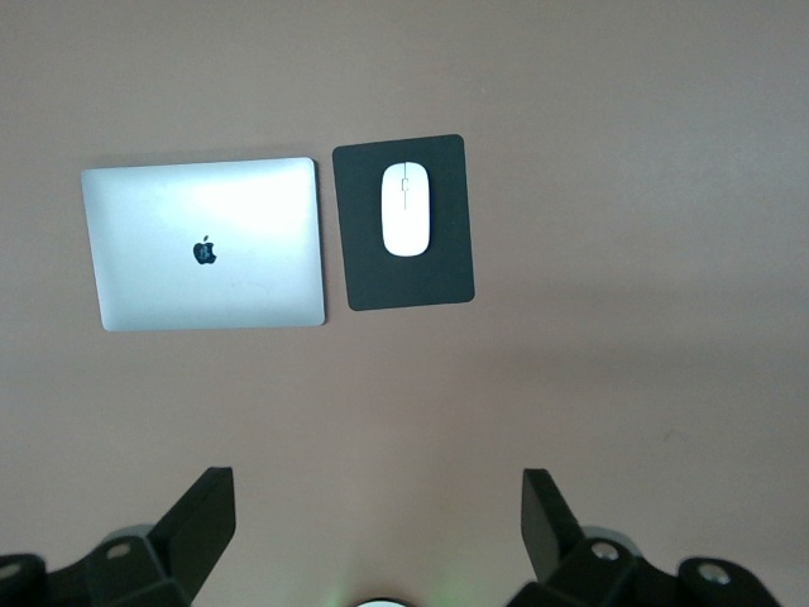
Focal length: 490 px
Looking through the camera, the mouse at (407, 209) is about 0.603m away.
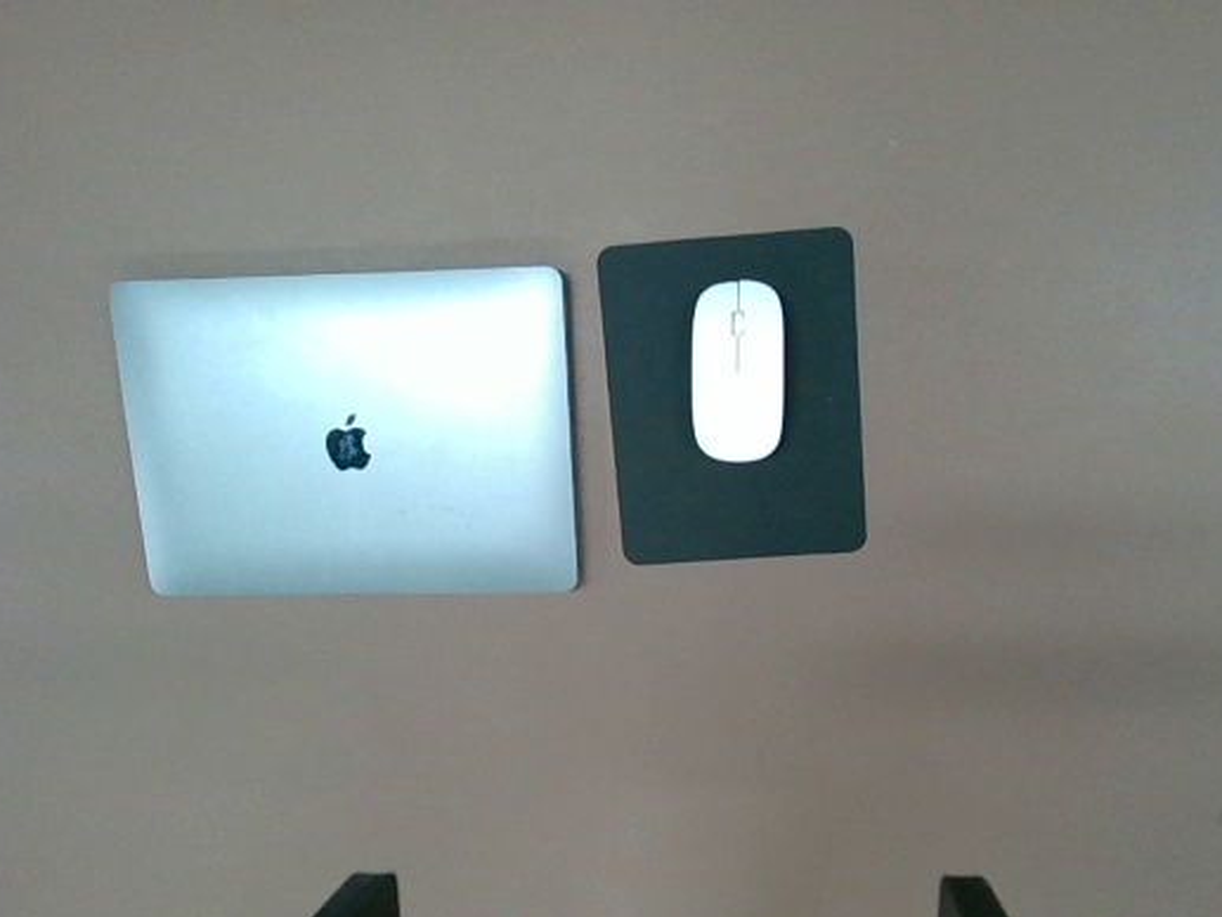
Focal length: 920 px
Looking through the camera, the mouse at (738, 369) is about 0.583m away.
